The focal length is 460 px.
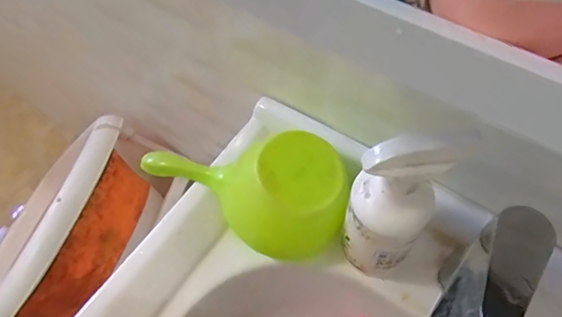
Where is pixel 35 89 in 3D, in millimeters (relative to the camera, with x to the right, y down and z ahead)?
(-746, -210, 1392)

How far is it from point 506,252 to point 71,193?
2.068ft

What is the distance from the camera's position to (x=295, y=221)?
45.0cm

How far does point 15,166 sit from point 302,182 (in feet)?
4.052

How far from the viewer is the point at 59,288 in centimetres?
75.1

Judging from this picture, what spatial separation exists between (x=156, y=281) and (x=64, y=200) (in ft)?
1.093

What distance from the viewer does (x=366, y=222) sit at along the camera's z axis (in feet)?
1.294

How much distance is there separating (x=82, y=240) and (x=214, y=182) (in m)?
0.376

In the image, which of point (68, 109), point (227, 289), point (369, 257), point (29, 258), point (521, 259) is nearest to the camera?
point (521, 259)

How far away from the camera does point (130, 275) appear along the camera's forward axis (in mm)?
470

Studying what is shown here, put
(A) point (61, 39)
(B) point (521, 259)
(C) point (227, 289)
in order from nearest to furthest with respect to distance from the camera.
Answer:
(B) point (521, 259) < (C) point (227, 289) < (A) point (61, 39)

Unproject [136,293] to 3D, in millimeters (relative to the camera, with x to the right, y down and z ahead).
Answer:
(-146, 137, 465)

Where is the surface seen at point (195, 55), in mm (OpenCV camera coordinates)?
(-118, -141, 634)

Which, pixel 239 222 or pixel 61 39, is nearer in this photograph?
pixel 239 222

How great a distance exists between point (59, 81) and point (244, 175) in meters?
1.105

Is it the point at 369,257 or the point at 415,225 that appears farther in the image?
the point at 369,257

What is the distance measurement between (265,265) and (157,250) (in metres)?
0.117

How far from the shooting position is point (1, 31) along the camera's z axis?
1.265 m

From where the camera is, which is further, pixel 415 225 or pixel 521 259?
pixel 415 225

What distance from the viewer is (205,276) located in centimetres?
49.1

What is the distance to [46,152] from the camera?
1354 millimetres

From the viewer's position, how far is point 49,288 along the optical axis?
0.742 meters

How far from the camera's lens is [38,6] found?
1157 mm
